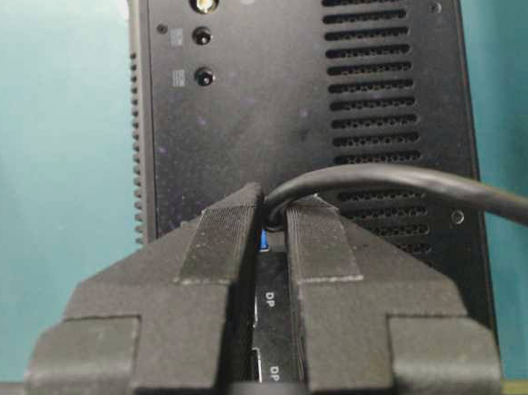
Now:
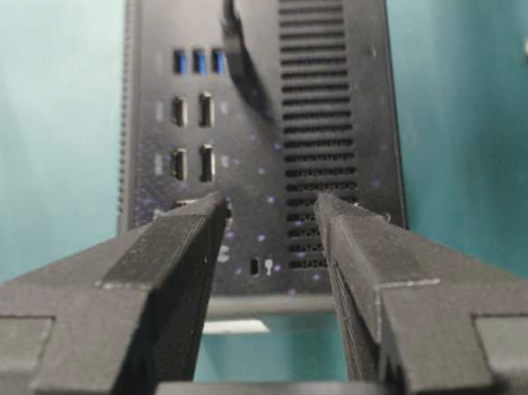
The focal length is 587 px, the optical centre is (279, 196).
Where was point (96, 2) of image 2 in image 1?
[75, 21]
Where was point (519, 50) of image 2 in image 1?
out of view
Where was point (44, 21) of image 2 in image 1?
[14, 46]
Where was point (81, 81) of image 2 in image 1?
[67, 127]
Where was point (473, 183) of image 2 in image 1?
out of view
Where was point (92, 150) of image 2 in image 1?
[89, 213]
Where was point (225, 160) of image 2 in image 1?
[276, 369]
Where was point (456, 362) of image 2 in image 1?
on the gripper
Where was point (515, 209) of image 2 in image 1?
out of view
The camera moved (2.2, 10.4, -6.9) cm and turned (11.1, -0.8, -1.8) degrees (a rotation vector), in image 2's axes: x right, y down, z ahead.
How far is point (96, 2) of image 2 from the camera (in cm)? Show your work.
Same point in image 1: (75, 21)
Lens distortion: small
Without the rotation = (75, 21) rotated by (-11.1, 0.8, 1.8) degrees = (95, 134)
Disparity in y = 134 − 2 = 132 px
Pixels from centre = 134 − 196 = -62 px
Depth = (focal length × move down − pixels from centre × move ahead) / disparity = (587 × 10.4 − (-62) × (-6.9)) / 132 = (6104.8 − 427.8) / 132 = 5677 / 132 = 43.0 cm
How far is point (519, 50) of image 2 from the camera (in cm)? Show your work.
Same point in image 1: out of view, so can't triangulate
Estimated depth ≈ 42.4 cm
